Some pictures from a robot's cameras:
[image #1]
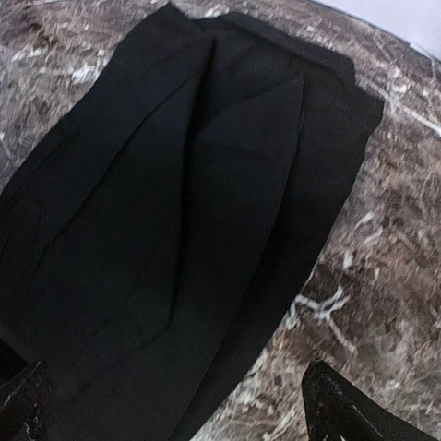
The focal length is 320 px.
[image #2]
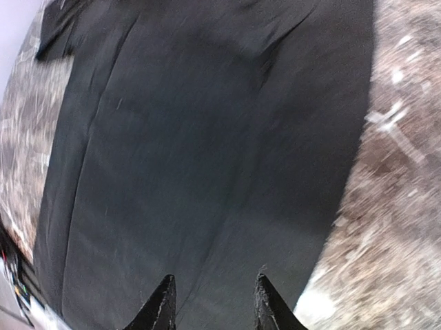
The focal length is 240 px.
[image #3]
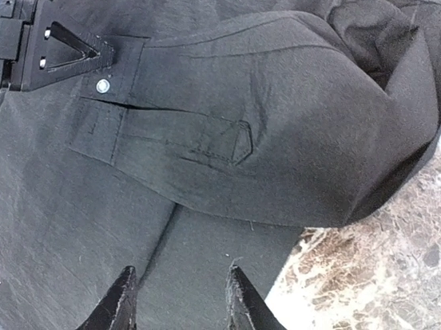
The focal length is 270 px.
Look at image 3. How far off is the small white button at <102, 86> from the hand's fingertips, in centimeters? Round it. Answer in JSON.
{"estimate_cm": 19}

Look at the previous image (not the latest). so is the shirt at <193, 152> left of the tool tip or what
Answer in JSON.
{"estimate": true}

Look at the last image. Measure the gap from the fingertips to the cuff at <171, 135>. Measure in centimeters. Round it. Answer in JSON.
{"estimate_cm": 12}

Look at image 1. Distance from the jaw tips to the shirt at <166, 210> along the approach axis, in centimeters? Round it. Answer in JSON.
{"estimate_cm": 16}

